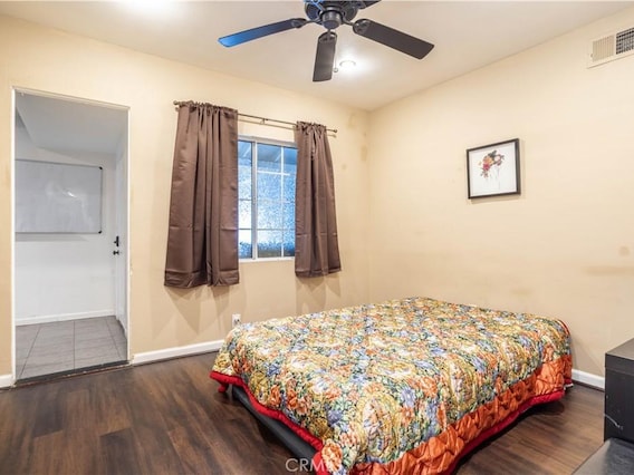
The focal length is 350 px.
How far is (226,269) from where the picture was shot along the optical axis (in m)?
3.28

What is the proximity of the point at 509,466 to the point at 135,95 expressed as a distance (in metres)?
3.59

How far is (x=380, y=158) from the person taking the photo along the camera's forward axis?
424 cm

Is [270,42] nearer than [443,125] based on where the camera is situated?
Yes

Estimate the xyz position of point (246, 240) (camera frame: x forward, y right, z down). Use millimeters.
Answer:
(3629, -731, 29)

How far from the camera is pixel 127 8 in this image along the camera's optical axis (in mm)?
2380

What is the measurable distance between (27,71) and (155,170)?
105 cm

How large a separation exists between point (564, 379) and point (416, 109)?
2.82 m

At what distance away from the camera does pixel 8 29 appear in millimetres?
2506

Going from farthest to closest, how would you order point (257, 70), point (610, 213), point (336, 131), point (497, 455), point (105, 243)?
1. point (105, 243)
2. point (336, 131)
3. point (257, 70)
4. point (610, 213)
5. point (497, 455)

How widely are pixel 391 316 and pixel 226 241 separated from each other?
1.62m

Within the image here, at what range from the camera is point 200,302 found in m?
3.26

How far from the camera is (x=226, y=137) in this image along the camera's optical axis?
3275 millimetres

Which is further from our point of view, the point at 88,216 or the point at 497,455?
the point at 88,216

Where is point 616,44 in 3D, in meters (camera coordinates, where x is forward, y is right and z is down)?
(2.38, 2.06, -1.33)

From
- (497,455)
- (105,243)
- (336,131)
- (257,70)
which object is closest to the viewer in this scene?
(497,455)

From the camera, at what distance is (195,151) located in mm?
3110

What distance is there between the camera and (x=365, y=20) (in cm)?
191

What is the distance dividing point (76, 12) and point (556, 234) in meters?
3.84

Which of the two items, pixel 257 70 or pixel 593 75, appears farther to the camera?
pixel 257 70

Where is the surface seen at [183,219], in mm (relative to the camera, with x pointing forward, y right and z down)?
(3052, -1155, -160)

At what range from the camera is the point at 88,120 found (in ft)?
11.9

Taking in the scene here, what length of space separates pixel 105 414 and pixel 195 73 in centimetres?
282
